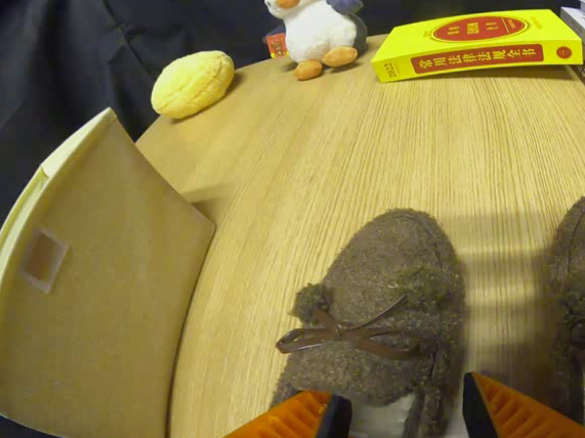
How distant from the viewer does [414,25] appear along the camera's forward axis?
450 mm

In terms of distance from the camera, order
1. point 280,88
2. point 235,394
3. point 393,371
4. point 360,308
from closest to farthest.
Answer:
point 393,371
point 360,308
point 235,394
point 280,88

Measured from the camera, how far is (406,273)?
152mm

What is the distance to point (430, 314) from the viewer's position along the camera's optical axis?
138mm

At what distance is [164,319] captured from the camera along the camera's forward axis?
0.876 ft

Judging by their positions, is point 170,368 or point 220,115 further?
point 220,115

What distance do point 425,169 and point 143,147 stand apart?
0.598m

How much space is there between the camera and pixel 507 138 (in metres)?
0.259

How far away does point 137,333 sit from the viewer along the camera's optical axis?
0.780 ft

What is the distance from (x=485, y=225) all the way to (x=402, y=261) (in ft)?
0.343

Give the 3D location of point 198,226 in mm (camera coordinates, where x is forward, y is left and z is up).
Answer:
(332, 96, -7)

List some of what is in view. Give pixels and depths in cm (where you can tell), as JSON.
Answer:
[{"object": "yellow bun-shaped toy", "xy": [193, 83], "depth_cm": 56.8}, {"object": "wooden table", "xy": [495, 150], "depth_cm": 25.7}, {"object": "plush penguin", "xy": [315, 25], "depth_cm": 46.1}, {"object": "yellow book", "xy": [475, 44], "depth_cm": 30.8}, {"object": "storage box", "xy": [85, 313]}]

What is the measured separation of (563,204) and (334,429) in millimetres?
237

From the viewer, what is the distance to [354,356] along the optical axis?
0.130m

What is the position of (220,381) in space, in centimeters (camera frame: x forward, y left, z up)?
(23.6, 6.7, -14.1)

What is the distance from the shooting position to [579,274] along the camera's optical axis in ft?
0.370

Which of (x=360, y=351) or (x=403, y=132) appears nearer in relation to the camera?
(x=360, y=351)

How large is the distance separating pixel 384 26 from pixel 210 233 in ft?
2.101
